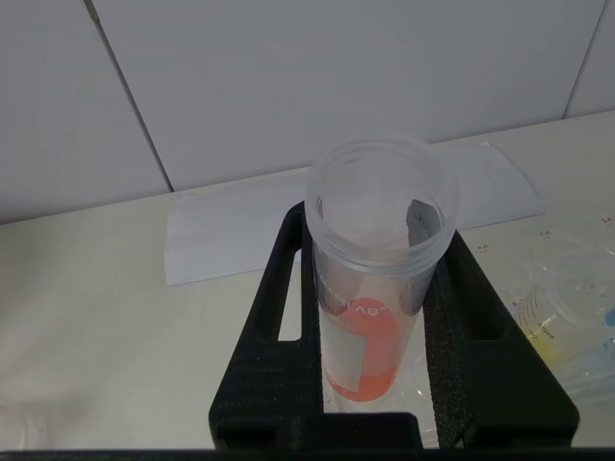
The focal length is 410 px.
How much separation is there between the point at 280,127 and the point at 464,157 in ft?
0.56

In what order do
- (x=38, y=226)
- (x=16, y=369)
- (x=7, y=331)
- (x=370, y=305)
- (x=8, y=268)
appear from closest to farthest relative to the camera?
(x=370, y=305) < (x=16, y=369) < (x=7, y=331) < (x=8, y=268) < (x=38, y=226)

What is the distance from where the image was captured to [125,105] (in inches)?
13.07

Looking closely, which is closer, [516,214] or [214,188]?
[516,214]

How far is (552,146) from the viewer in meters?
0.38

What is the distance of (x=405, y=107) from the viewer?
37.5 centimetres

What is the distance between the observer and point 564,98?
15.66 inches

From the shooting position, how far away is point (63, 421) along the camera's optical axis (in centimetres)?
25.2

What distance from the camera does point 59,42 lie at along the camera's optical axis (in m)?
0.29

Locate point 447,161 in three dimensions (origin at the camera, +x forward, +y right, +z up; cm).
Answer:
(37.5, 13.0, 6.4)

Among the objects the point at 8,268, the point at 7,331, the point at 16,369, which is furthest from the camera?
the point at 8,268

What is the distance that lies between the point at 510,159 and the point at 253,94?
24.0cm

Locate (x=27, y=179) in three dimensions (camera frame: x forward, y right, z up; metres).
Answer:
(0.361, -0.237, 0.043)

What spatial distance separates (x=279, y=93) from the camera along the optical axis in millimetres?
346

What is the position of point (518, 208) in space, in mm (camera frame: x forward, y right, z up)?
(327, 173, 18)

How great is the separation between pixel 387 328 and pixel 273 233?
0.23 meters

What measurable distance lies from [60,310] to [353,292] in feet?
0.94

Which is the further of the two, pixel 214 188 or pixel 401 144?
pixel 214 188

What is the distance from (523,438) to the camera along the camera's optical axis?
0.202 feet

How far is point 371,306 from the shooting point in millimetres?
101

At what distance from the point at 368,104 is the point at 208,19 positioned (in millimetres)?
147

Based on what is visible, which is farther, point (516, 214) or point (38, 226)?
point (38, 226)

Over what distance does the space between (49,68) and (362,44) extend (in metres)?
0.23
